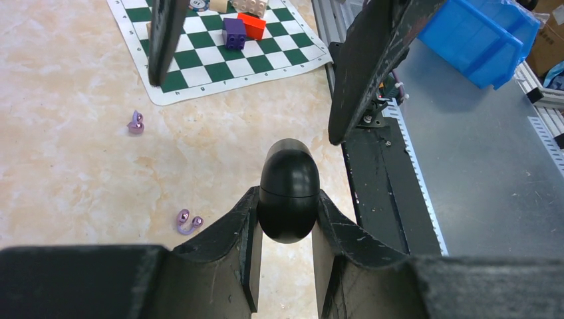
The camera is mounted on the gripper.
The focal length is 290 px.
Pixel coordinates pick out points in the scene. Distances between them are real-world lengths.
how far apart the spot at 431,232 and the spot at 370,56 Roughly 14.4 inches.
What distance separates the spot at 322,213 from the camera? Roughly 4.5 inches.
please estimate depth for the spot at 282,107 Roughly 18.0 inches.
how far is it the spot at 282,107 to the spot at 108,58 Roughly 10.4 inches.
Estimate depth: the spot at 511,221. Roughly 18.5 inches.
Could you estimate how far the spot at 107,46 is from the camera? Roughly 16.6 inches.
Which lies at a shorter distance from the camera: the spot at 370,56 or the spot at 431,232? The spot at 370,56.
